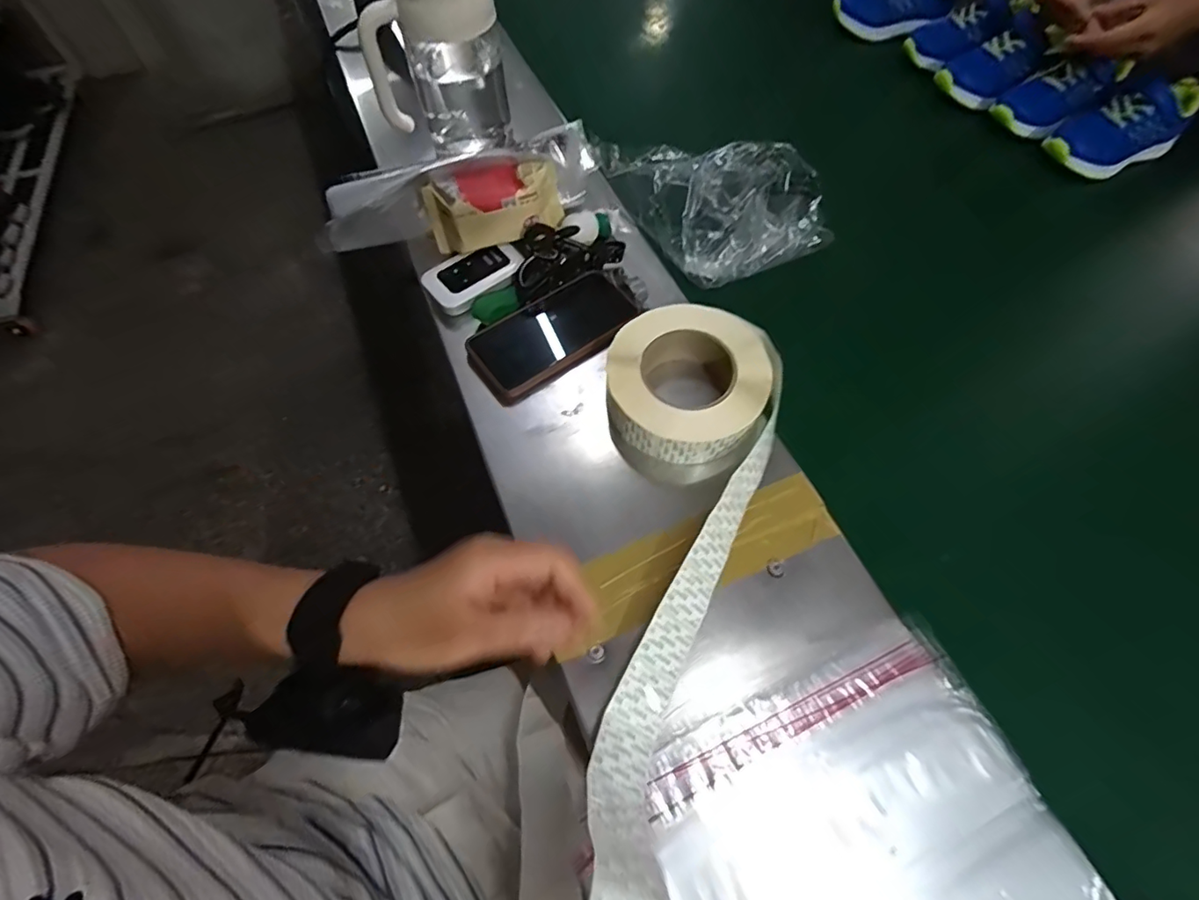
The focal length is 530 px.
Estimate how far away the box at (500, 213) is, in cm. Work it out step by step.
Edge pixels: (428, 222), (557, 186)
Physical size ≈ 13.6 cm
Apparent size = √((557 − 428)² + (222 − 186)²) = 134 px
Depth = focal length × physical size / apparent size = 530 × 13.6 / 134 = 53.8 cm
